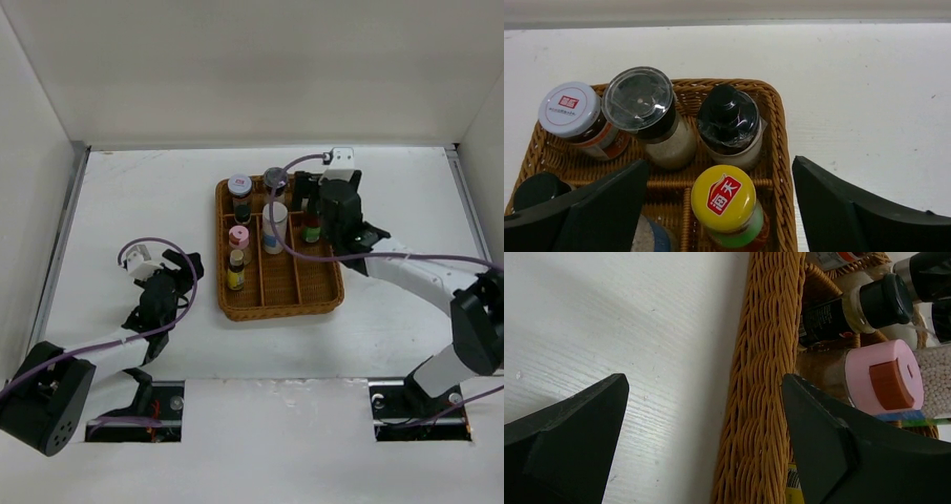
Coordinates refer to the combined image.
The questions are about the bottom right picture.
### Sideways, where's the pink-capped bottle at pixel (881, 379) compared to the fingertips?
0.109 metres right.

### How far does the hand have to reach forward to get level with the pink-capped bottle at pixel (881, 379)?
0.029 metres.

